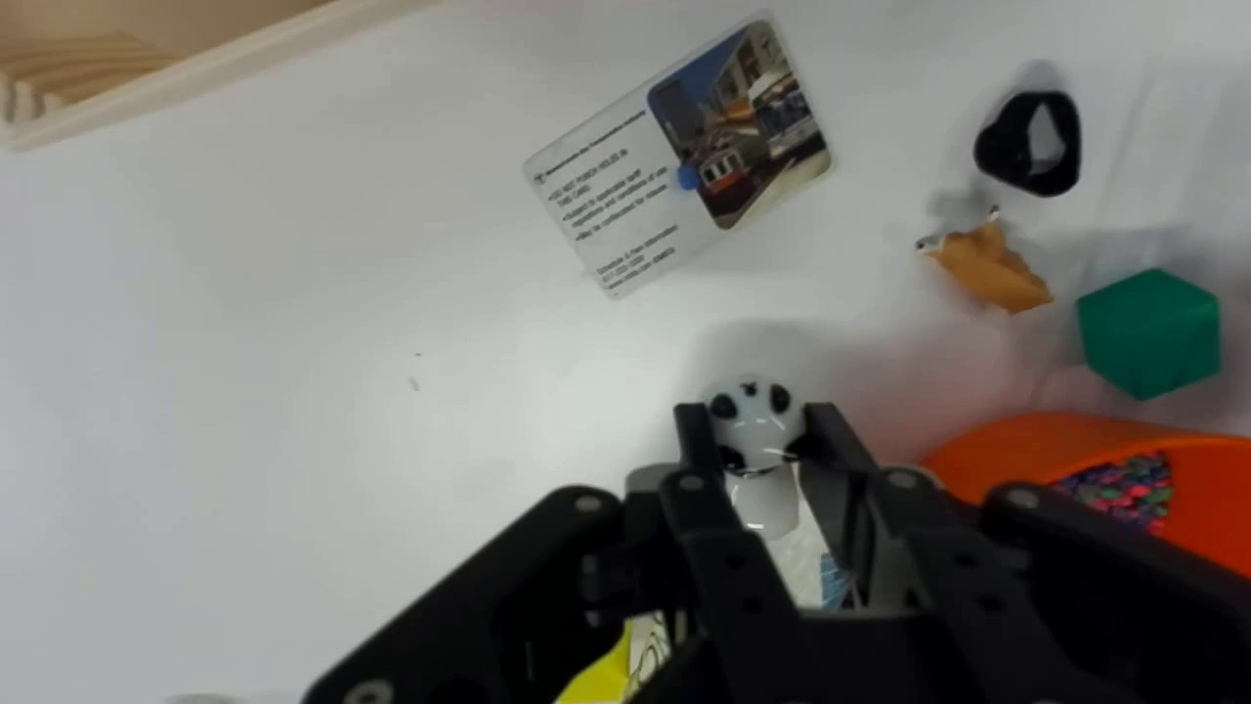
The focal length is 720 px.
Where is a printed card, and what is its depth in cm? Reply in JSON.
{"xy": [684, 157], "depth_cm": 22.1}
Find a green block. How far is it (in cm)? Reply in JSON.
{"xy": [1151, 333], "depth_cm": 23.1}
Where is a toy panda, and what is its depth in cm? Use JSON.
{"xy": [756, 431], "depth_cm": 15.9}
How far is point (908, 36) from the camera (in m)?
0.21
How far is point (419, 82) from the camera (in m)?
0.21
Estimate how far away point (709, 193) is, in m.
0.23
